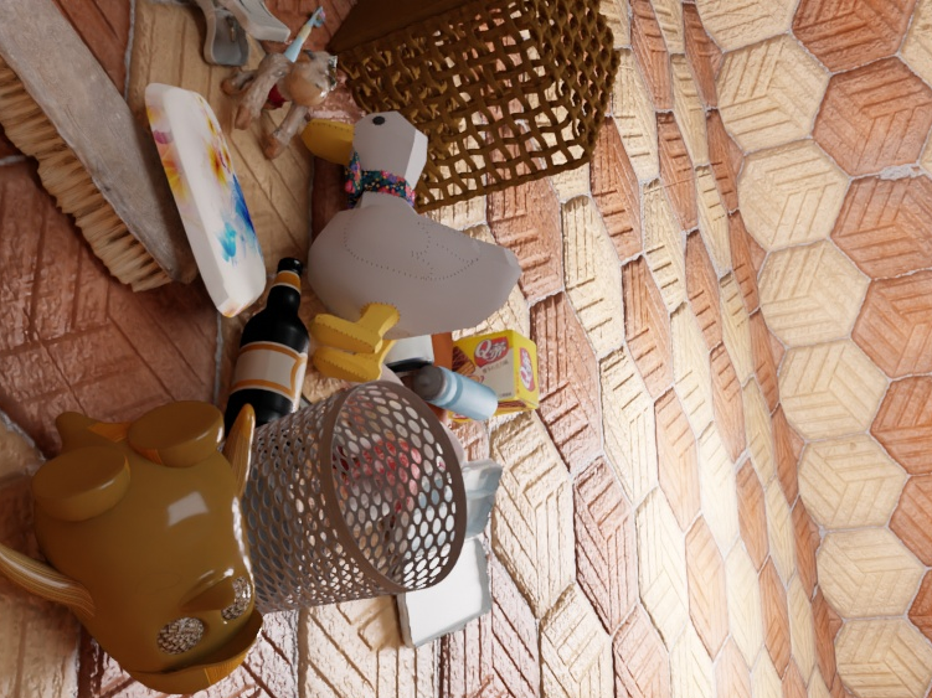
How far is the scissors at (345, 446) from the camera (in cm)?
109.6
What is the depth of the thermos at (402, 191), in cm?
118.1
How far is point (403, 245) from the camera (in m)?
1.014
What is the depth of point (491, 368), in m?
1.262
